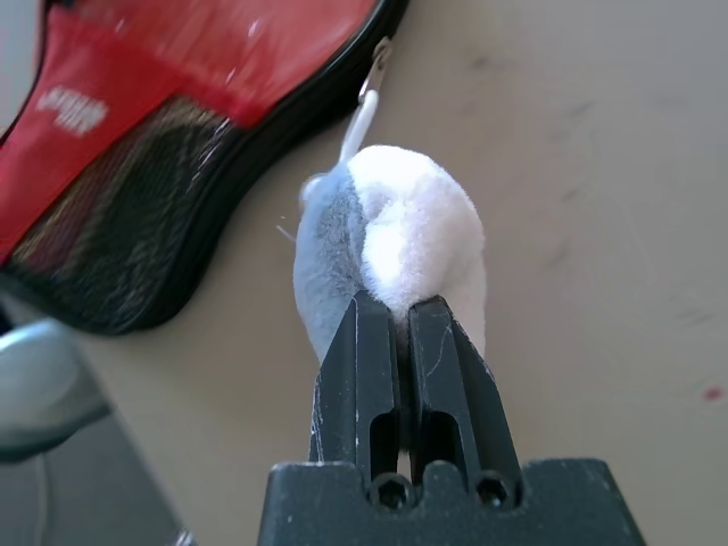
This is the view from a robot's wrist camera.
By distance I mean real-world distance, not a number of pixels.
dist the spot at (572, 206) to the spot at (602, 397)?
Around 3.2in, point to point.

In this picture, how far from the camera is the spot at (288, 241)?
The camera is 8.1in from the spot at (288, 241).

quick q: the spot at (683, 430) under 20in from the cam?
yes

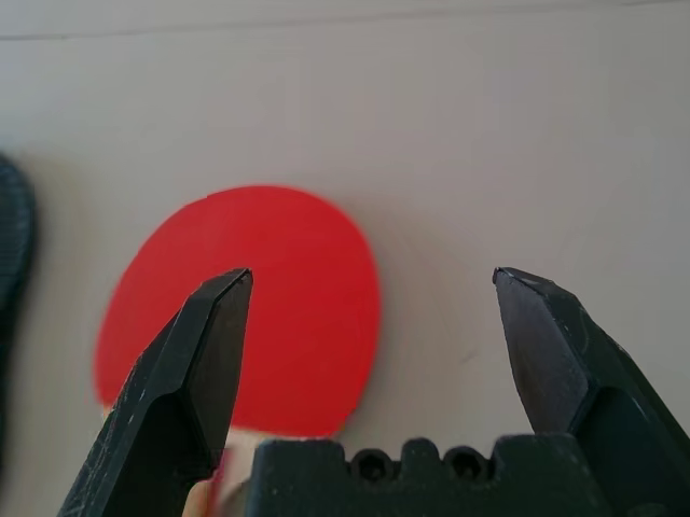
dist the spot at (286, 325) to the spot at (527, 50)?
Around 12.5in, point to point.

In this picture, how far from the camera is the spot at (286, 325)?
The camera is 8.8in from the spot at (286, 325).

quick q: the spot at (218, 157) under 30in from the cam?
yes

